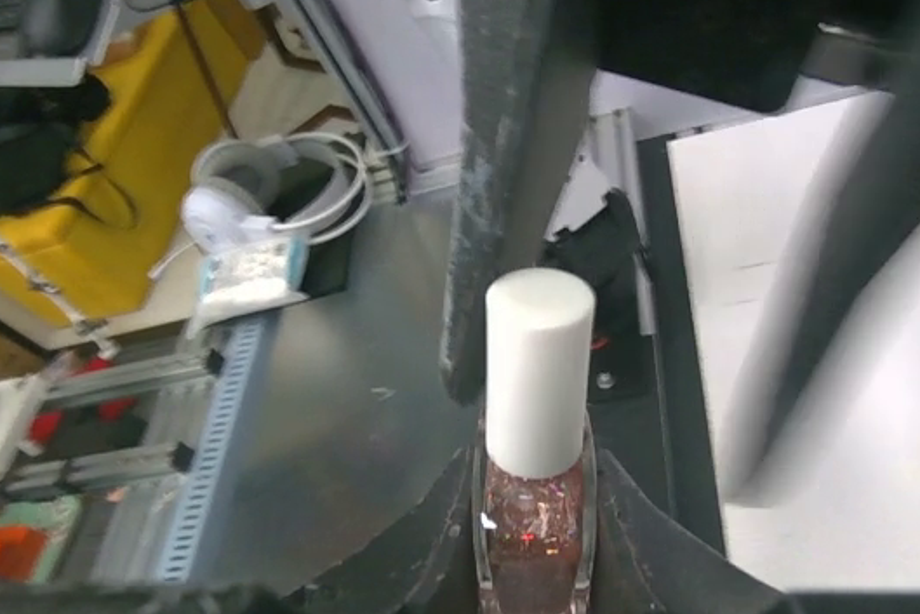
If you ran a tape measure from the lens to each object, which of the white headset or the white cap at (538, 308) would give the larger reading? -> the white headset
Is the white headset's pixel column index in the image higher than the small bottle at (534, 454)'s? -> no
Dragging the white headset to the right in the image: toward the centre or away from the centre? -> toward the centre
